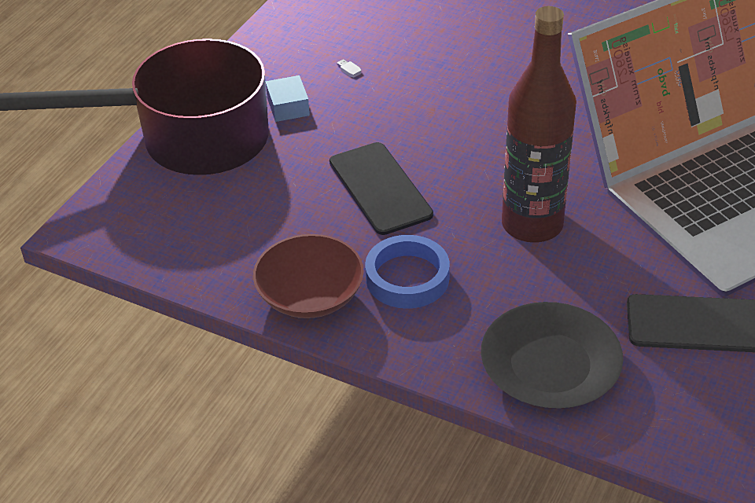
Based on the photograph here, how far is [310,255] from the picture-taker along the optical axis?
1.52 metres

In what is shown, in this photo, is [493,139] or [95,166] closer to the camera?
[493,139]

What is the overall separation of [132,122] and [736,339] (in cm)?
187.3

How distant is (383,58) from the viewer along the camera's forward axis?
1833 millimetres

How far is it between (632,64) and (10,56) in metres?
2.02

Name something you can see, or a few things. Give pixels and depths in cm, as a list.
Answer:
- bowl (308,275): 151.6 cm
- block (287,98): 172.4 cm

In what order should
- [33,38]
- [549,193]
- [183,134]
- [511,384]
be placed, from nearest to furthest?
[511,384] < [549,193] < [183,134] < [33,38]

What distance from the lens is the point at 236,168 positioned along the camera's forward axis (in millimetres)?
1666

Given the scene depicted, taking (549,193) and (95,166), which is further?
(95,166)

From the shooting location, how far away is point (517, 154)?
1.47m

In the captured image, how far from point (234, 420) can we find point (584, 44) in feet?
3.57

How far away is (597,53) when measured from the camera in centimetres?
156.8

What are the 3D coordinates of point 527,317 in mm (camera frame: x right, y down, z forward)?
(168, 75, 1446)

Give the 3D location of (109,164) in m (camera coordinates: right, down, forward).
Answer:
(-0.349, -0.113, 1.678)

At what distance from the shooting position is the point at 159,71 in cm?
171.1

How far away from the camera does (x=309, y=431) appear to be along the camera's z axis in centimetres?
231.9

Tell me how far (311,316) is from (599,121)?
44.3cm

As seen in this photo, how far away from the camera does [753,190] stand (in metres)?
1.59
